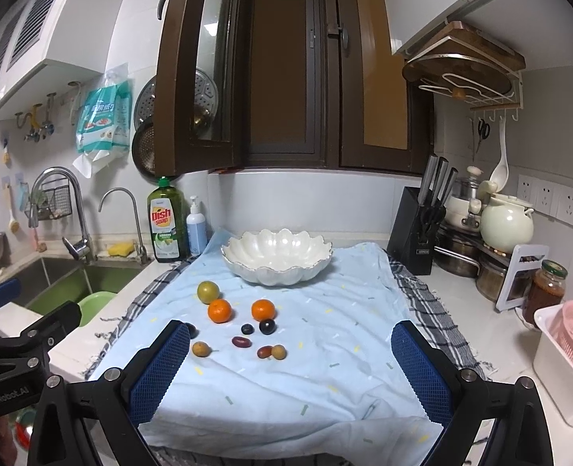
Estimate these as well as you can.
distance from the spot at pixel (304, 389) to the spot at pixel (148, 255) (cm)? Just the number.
69.0

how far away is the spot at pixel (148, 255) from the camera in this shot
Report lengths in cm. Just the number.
74.4

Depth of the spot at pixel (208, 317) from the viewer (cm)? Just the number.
43.7

